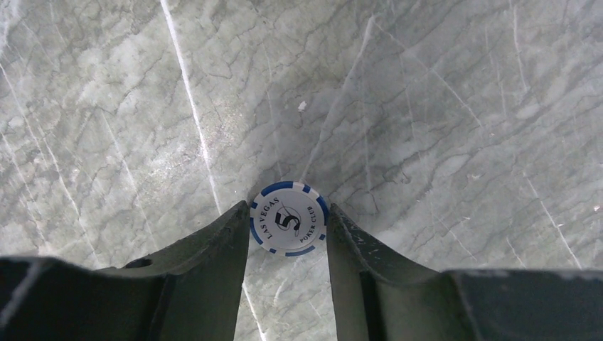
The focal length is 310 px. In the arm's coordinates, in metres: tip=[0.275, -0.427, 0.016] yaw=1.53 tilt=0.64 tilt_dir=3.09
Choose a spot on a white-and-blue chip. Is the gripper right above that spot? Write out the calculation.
White-and-blue chip: pixel (288, 222)
Going straight down, the gripper lands at: (288, 208)
Gap right in the image ≈ 0.000 m
Gap up in the image ≈ -0.008 m
Image right, in the arm's axes = (cos(yaw), sin(yaw)) = (cos(1.53), sin(1.53)) = (0.041, 0.999)
Image up, in the arm's axes = (-sin(yaw), cos(yaw)) = (-0.999, 0.041)
Move = gap right × image right + gap up × image up = 0.000 × (0.041, 0.999) + (-0.008) × (-0.999, 0.041) = (0.008, 0.000) m
New position = tip + move = (0.275, -0.427) + (0.008, 0.000) = (0.283, -0.427) m
Length of the move = √(0.008² + 0.000²) = 0.008 m
Lined up (within 0.02 m)? 0.008 < 0.02, so yes
